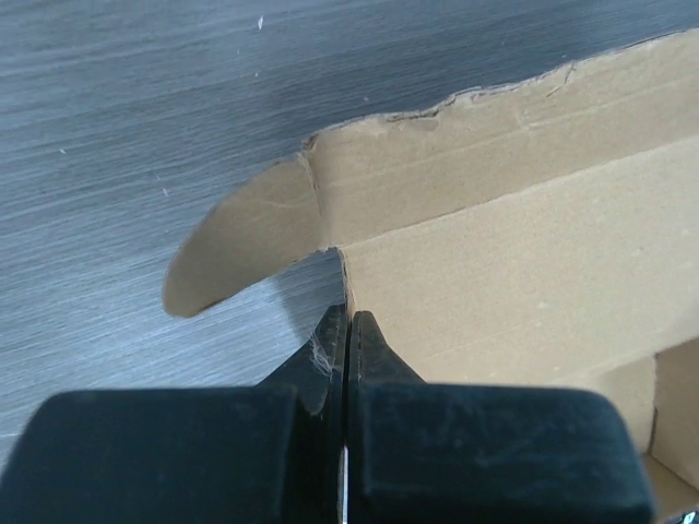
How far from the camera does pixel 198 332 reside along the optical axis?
0.28 m

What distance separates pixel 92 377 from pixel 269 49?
0.23 meters

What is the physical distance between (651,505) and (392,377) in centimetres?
5.8

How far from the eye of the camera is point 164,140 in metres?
0.24

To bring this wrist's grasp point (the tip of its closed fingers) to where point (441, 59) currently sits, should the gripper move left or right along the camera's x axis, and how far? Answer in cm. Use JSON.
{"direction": "right", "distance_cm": 6.2}

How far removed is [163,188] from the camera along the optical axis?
251 mm

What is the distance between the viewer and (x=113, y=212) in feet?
0.81

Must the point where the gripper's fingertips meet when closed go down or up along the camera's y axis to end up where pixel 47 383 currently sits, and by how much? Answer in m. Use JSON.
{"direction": "down", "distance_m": 0.057}

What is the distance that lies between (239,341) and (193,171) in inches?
4.53

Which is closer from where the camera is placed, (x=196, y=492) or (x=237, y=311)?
(x=196, y=492)

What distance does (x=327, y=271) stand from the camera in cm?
29.6

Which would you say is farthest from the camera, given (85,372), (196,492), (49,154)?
(85,372)

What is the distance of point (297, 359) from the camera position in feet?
0.32

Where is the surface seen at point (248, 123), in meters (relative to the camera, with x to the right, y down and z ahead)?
(-0.061, -0.084, 0.256)

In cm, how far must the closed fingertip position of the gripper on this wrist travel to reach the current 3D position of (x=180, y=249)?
13.6

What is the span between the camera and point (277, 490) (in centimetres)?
3.5

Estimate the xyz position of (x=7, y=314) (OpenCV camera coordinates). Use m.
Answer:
(-0.199, 0.030, 0.245)

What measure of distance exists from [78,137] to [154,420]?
0.25m

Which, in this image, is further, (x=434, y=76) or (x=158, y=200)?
(x=434, y=76)

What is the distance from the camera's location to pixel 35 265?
24.3 centimetres

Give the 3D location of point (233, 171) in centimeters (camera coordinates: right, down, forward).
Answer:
(-7.1, -5.6, 26.1)

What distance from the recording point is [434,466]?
31mm

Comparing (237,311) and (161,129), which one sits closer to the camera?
(161,129)

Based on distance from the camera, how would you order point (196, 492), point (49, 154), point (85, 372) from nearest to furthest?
point (196, 492) < point (49, 154) < point (85, 372)

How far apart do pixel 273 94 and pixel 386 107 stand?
0.07 m

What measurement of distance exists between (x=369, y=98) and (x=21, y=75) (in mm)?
190

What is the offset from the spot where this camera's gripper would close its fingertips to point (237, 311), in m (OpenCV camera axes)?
(-0.073, 0.015, 0.136)
